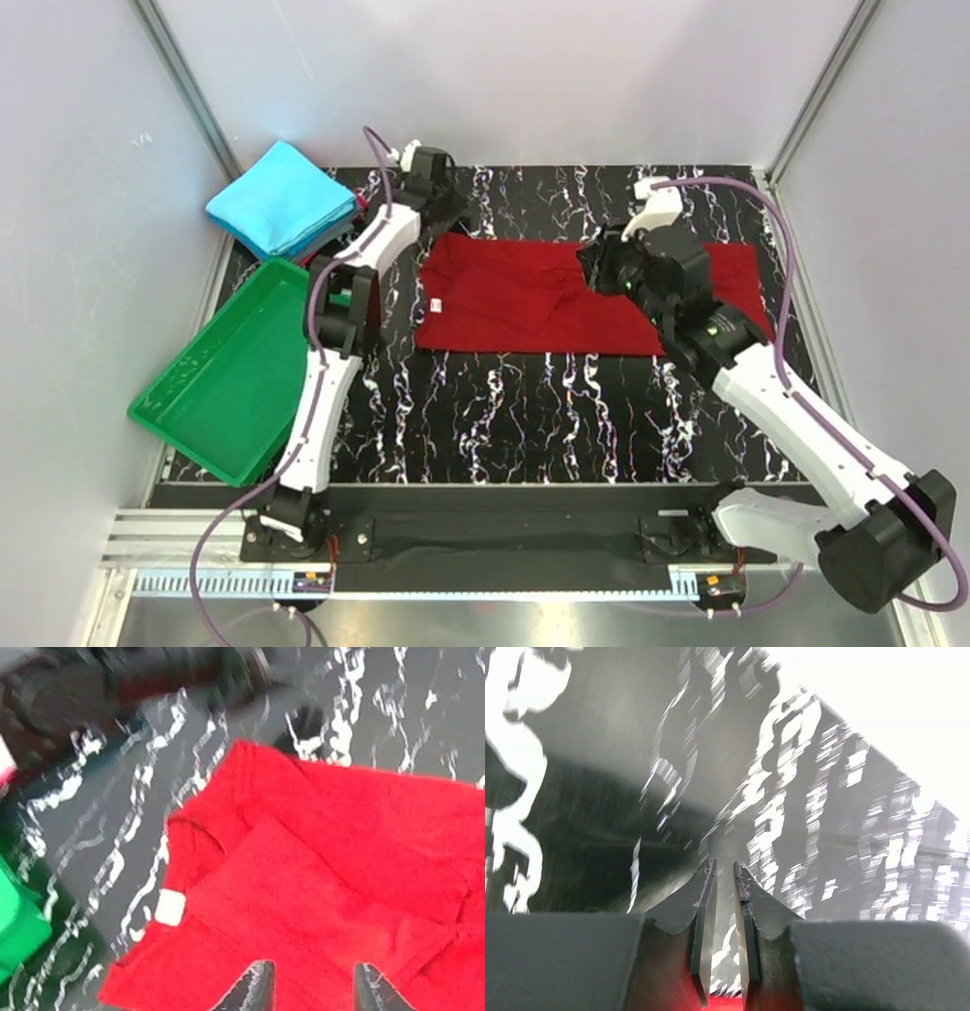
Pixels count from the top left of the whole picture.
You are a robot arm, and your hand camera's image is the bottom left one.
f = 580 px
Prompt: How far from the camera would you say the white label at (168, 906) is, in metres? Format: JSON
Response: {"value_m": 0.505}

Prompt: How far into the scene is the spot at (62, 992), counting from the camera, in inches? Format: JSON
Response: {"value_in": 20.1}

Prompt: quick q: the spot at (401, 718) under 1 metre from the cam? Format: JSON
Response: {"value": true}

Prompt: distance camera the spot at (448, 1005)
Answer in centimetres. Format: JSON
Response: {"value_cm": 36.8}

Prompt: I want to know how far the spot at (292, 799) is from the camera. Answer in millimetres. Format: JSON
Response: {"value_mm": 502}

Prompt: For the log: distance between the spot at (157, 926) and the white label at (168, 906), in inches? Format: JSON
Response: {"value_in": 0.8}

